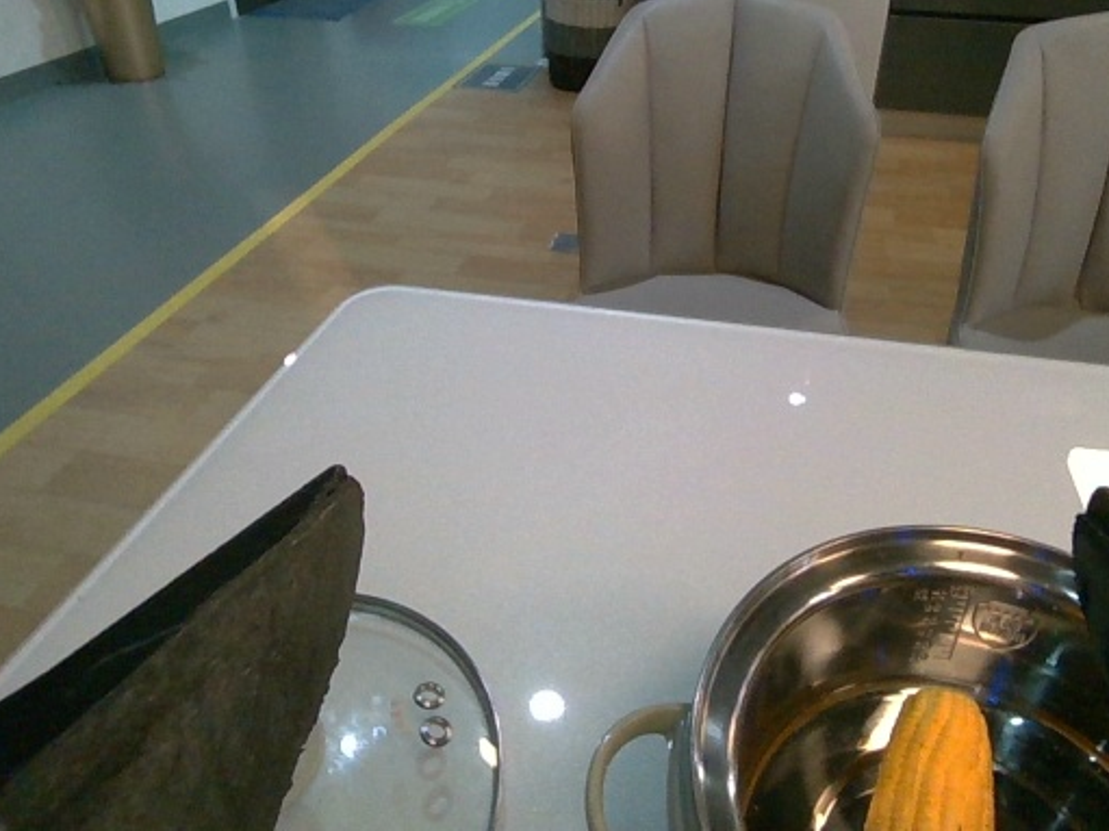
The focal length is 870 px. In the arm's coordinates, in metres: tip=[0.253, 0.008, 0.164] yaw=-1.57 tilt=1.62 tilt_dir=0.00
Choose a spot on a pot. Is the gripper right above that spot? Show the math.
Pot: pixel (877, 615)
Going straight down, the gripper lands: below the image
Error right in the image ≈ 0.106 m
Error up in the image ≈ 0.203 m
Image right, in the arm's axes = (cos(yaw), sin(yaw)) = (cos(-1.57), sin(-1.57)) = (0.001, -1.000)
Image up, in the arm's axes = (-sin(yaw), cos(yaw)) = (1.000, 0.001)
Move = error right × image right + error up × image up = 0.106 × (0.001, -1.000) + 0.203 × (1.000, 0.001) = (0.203, -0.106) m
Target = tip + move = (0.253, 0.008) + (0.203, -0.106) = (0.456, -0.098) m
Distance to move = √(0.203² + (-0.106)²) = 0.229 m
Lined up (within 0.02 m)? 0.229 ≥ 0.02, so no
